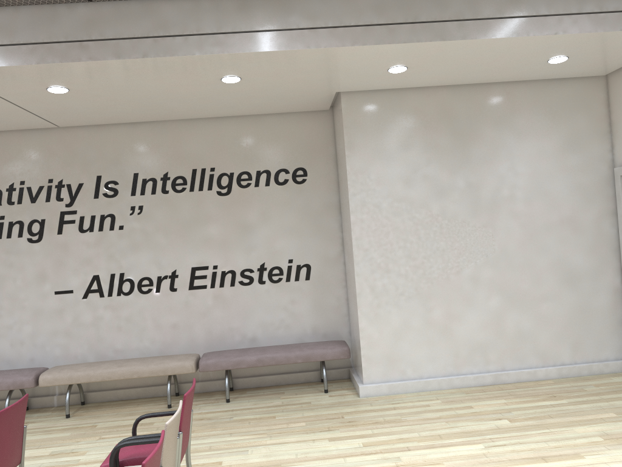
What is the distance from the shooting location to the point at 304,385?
22.5ft

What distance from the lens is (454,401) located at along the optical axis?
5.79m

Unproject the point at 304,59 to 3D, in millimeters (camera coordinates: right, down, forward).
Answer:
(-64, -1594, 4937)

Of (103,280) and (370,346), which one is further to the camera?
(103,280)

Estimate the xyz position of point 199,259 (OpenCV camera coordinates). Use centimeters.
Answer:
(-144, 33, 695)

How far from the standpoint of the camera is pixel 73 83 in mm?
5081

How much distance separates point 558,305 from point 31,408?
657cm

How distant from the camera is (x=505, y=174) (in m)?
6.33

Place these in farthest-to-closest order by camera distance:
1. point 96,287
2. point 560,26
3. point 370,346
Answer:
point 96,287 > point 370,346 > point 560,26

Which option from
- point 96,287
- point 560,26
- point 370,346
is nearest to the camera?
point 560,26

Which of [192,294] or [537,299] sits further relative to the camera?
[192,294]

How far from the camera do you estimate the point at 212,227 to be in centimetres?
696

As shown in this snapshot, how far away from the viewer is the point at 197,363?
21.4ft

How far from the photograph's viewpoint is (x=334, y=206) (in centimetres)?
706

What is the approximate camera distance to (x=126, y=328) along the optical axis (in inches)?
271

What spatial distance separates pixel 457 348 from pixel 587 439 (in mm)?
1902

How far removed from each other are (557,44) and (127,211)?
17.2 ft

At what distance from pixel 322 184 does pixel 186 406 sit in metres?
3.97

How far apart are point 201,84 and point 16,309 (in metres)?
3.84

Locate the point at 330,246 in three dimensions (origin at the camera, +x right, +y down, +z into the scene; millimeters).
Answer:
(251, 164, 7053)

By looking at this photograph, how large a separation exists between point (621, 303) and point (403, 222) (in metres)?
2.79

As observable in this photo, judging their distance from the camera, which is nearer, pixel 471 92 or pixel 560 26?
pixel 560 26

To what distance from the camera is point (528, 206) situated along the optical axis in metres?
6.35
